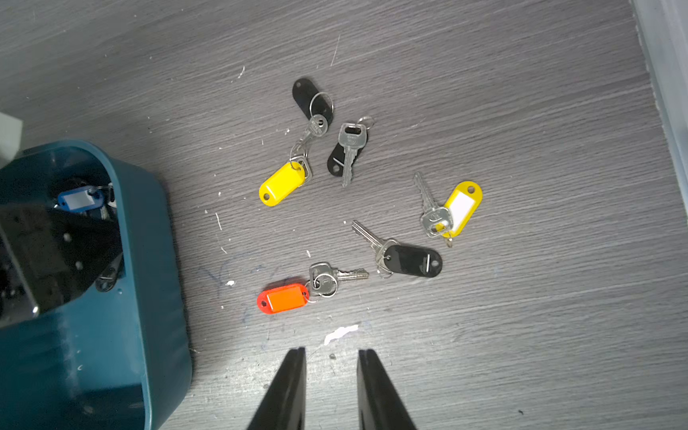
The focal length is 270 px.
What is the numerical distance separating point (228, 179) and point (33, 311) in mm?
153

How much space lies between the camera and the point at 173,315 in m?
0.239

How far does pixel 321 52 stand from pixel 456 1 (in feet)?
0.414

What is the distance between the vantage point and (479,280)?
0.229 metres

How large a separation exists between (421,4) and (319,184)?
0.578 feet

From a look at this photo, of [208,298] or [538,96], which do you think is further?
[208,298]

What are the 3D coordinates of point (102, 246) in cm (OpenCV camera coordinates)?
(-19.2, 2.3, 21.0)

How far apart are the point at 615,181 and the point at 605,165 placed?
0.54 inches

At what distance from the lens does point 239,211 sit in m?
0.259

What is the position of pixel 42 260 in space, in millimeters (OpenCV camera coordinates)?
(-190, 27, 165)

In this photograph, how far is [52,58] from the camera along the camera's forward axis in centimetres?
29.5

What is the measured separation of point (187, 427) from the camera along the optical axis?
26.7 cm

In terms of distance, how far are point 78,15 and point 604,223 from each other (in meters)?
0.555

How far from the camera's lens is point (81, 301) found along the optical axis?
271 mm

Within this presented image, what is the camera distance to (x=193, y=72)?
0.268 metres

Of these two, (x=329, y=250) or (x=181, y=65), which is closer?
(x=329, y=250)

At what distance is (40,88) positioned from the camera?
298 millimetres

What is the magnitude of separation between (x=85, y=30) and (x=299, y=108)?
0.878ft

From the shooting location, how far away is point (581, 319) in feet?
0.718

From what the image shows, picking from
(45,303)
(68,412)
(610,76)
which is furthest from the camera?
(68,412)

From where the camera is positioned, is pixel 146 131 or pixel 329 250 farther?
pixel 146 131

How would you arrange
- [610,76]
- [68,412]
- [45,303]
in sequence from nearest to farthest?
[45,303] → [610,76] → [68,412]

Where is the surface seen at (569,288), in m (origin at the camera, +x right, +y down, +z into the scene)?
(0.182, 0.055, 0.220)
